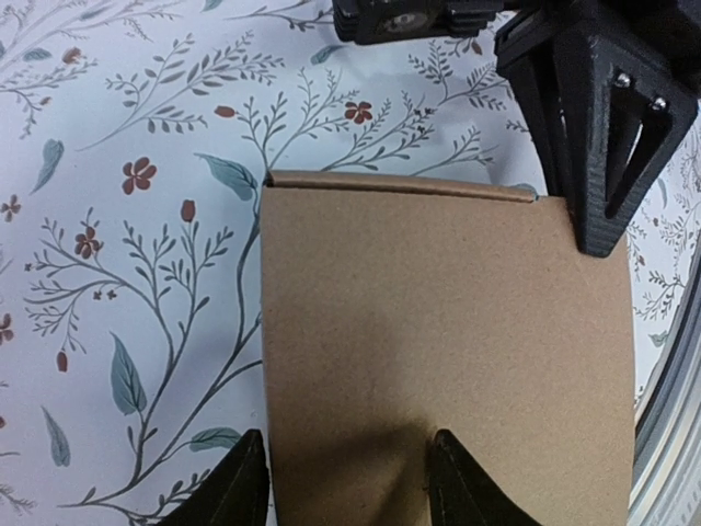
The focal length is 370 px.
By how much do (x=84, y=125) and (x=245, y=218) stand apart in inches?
3.70

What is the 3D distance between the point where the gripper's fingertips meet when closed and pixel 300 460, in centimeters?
1.4

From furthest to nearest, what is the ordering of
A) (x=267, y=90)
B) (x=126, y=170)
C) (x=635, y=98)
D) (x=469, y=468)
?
(x=267, y=90) → (x=126, y=170) → (x=635, y=98) → (x=469, y=468)

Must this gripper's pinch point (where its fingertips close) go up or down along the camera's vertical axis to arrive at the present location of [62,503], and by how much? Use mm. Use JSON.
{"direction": "down", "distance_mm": 52}

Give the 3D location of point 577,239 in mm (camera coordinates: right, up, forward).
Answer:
(82, 6, 116)

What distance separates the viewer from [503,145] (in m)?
0.186

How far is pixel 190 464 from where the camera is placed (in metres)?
0.121

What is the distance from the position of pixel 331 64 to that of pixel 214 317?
0.133 metres

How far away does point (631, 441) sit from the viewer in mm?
107

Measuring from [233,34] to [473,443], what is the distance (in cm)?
20.6

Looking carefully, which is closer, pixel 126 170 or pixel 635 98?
pixel 635 98

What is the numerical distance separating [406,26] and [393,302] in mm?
89

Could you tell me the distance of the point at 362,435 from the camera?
0.090 meters

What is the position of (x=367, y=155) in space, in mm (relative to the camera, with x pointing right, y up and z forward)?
(9, 46, 165)

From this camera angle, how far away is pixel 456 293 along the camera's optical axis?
0.339 feet

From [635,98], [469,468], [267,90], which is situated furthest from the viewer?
[267,90]

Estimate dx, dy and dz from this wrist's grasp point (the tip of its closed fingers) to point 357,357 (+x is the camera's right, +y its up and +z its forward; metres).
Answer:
(0.002, 0.027, 0.002)

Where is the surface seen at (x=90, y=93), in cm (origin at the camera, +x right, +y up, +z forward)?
(-12.5, 8.0, 14.1)

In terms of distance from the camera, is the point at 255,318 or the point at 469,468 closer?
the point at 469,468

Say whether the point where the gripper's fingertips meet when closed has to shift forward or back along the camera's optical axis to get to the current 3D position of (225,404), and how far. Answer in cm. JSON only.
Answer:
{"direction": "forward", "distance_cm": 3.7}

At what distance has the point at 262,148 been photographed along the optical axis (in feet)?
0.506

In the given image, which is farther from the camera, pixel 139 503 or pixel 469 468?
pixel 139 503

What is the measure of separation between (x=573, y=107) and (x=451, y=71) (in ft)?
0.337

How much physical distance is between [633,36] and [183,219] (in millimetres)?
184

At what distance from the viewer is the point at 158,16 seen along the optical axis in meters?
0.157

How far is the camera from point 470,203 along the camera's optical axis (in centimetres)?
11.1

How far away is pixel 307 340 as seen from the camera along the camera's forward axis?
0.093 meters
